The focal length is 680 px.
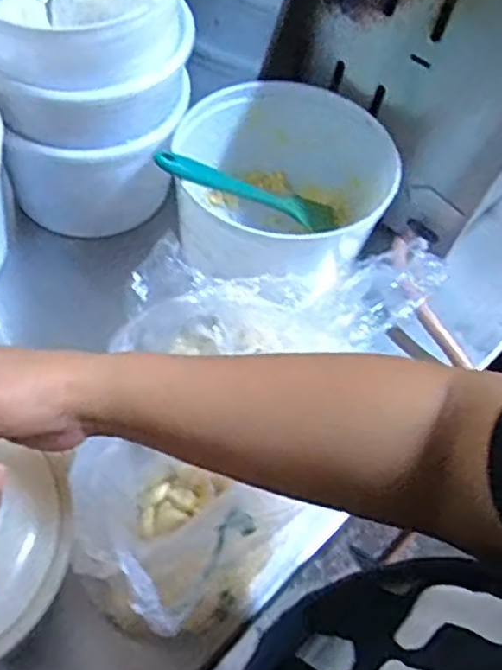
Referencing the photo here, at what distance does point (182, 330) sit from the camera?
23.64 inches

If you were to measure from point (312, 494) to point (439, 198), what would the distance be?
0.43 meters

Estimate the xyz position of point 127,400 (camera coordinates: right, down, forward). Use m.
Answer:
(-0.066, 0.034, 0.351)

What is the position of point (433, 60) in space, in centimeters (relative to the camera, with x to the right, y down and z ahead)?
(16.0, -24.6, 61.6)

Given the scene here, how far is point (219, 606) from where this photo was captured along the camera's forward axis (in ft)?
1.67

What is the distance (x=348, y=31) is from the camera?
65.7 cm

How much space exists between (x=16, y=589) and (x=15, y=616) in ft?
0.05

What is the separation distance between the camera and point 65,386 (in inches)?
13.38

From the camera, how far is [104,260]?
72.7 cm

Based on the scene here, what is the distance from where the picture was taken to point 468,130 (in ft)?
2.18

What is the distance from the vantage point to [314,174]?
755 millimetres

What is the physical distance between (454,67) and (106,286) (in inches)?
15.99

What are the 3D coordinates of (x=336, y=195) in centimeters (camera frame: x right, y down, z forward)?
(9.2, -15.6, 76.2)

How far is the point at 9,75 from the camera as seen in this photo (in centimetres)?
55.0

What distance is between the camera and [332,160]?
73.5 cm

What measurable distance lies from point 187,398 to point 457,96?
42.7 cm

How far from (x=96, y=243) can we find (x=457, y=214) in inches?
14.84

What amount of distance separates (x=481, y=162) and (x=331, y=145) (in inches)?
5.80
